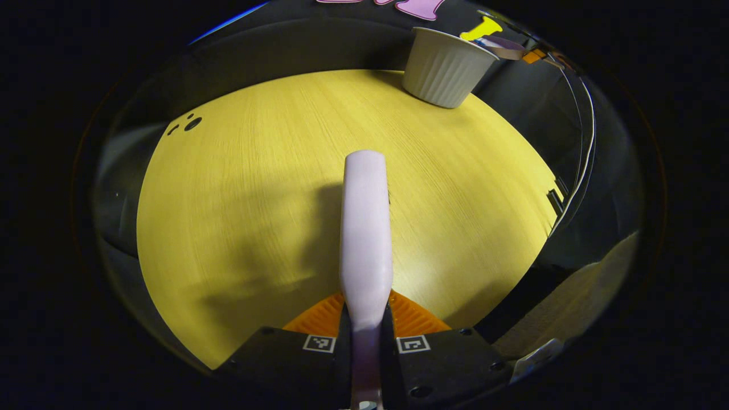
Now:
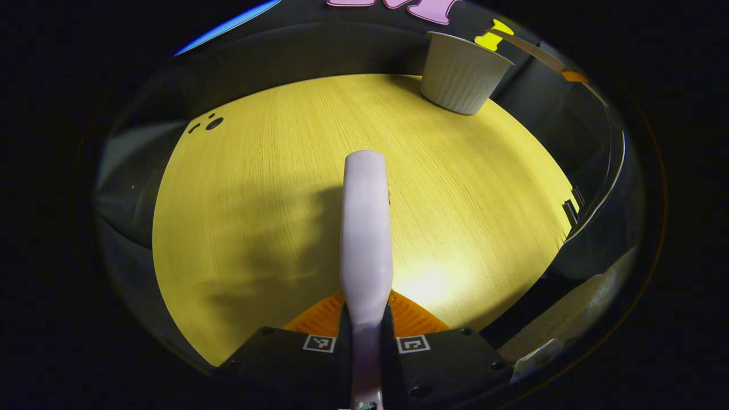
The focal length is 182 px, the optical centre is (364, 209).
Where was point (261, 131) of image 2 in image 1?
[240, 129]
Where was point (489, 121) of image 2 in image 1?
[471, 114]
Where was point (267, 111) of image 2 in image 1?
[247, 108]
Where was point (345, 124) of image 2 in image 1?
[327, 120]
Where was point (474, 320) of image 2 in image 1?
[470, 311]
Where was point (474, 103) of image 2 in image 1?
[457, 97]
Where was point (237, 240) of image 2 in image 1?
[221, 244]
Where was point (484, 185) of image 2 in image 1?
[469, 178]
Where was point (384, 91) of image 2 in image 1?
[366, 86]
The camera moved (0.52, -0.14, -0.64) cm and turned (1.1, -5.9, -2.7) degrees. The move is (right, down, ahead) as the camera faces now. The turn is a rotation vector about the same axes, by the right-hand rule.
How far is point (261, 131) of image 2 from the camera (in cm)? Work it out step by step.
Same point in image 1: (240, 129)
Lens distortion: too large to triangulate
Depth by eye ≈ 25.8 cm
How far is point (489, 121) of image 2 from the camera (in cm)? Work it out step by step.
Same point in image 1: (471, 114)
Lens distortion: too large to triangulate
Depth by eye ≈ 33.9 cm
